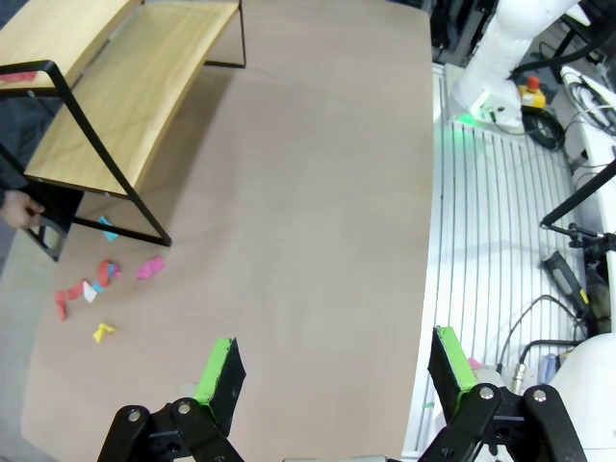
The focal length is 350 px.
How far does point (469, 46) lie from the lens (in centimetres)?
171.2

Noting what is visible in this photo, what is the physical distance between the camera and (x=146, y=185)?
0.541 metres

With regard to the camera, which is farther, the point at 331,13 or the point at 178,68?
the point at 331,13

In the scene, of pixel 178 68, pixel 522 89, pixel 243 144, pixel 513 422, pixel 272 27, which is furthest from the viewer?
pixel 522 89

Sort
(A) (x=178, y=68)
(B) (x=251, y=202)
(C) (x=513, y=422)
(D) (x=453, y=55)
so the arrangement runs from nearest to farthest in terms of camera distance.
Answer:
(C) (x=513, y=422)
(A) (x=178, y=68)
(B) (x=251, y=202)
(D) (x=453, y=55)

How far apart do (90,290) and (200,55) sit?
1.291ft

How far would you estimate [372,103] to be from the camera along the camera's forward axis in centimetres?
64.0

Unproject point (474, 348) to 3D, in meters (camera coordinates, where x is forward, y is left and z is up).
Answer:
(0.617, -0.320, -0.219)

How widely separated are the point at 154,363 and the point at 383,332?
1.086 feet

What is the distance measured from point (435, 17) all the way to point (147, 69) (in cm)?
215.6

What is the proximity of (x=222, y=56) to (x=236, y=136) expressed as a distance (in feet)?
0.766

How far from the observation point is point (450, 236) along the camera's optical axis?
0.711 metres

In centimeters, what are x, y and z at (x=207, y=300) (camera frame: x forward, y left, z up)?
(48.1, 15.1, -9.0)

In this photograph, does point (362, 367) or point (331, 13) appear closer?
point (362, 367)

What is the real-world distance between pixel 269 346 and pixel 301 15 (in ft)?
2.456

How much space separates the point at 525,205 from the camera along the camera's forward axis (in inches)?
29.85

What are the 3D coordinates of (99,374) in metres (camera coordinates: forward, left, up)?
(0.423, 0.316, -0.203)

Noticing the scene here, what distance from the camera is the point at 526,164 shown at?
81.0 cm

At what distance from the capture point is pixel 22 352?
1154 mm

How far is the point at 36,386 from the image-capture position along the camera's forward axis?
398mm

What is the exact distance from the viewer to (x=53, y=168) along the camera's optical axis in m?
0.362

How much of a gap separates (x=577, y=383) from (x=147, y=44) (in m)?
0.744

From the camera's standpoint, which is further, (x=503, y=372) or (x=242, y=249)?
(x=503, y=372)
